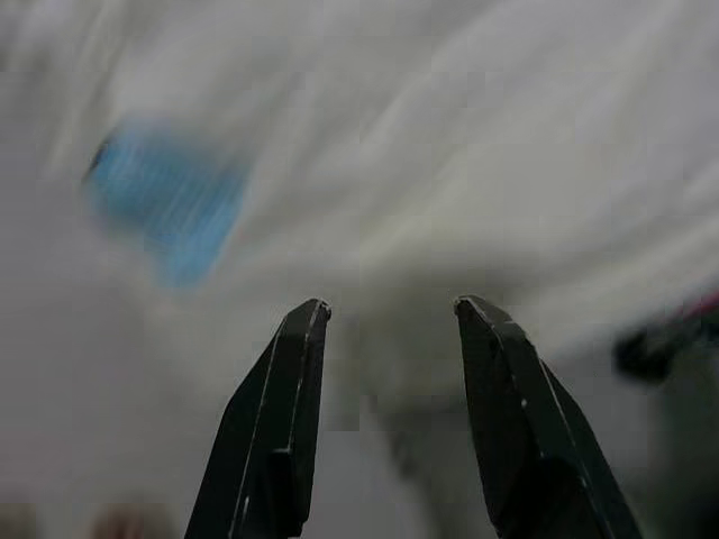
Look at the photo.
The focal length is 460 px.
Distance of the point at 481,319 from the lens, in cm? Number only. 9.7
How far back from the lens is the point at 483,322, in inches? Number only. 3.7
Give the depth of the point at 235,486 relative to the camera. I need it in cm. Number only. 6.3
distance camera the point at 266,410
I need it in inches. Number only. 2.9
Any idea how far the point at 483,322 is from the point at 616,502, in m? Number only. 0.040
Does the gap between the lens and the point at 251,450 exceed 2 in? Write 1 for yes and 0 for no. 1
